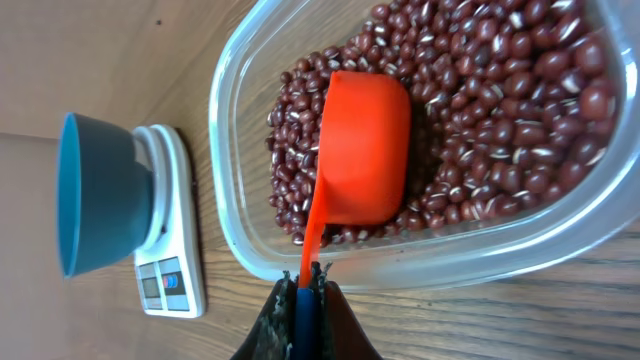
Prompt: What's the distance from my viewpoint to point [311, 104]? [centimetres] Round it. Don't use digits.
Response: sixteen centimetres

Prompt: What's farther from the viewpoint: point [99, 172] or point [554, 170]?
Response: point [99, 172]

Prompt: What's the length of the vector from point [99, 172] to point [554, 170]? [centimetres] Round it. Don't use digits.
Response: thirty-two centimetres

